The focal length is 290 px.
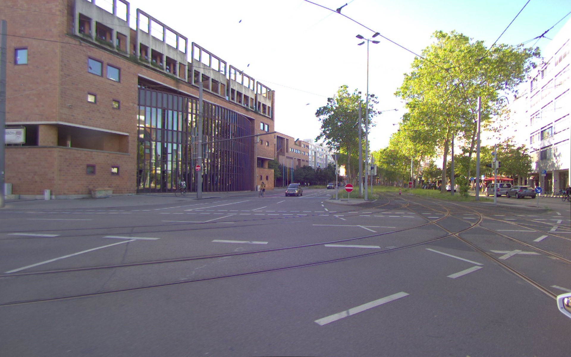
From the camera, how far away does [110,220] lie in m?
9.71

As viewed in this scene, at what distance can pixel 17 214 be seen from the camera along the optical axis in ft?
36.1

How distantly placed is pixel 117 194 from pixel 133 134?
26.7ft

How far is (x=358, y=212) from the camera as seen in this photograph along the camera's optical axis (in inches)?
528

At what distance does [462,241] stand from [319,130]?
40942 millimetres

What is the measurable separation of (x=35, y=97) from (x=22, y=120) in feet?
8.81

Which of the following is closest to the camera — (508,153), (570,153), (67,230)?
(67,230)

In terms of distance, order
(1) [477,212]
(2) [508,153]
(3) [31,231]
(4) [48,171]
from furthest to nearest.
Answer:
(2) [508,153]
(4) [48,171]
(1) [477,212]
(3) [31,231]

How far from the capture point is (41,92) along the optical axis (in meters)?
25.8

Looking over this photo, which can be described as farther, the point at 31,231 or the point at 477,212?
the point at 477,212

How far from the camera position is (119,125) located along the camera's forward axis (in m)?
30.8

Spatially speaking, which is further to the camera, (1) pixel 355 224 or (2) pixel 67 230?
(1) pixel 355 224

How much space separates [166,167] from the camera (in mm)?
34815

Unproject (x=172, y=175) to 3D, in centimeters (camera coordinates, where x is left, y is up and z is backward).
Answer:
(1574, 71, -4005)

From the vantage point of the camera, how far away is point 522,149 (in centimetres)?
5855

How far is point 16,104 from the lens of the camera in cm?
2616

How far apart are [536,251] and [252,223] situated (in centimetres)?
708

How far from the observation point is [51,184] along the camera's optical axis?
83.7 ft

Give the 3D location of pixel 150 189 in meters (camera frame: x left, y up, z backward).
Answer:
(15.87, -0.96, -33.79)

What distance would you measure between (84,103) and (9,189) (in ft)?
31.3

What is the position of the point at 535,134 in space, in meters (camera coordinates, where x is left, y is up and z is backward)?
(-43.40, 7.85, -51.32)

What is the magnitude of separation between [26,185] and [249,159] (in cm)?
3058

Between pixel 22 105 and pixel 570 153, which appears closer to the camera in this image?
pixel 22 105
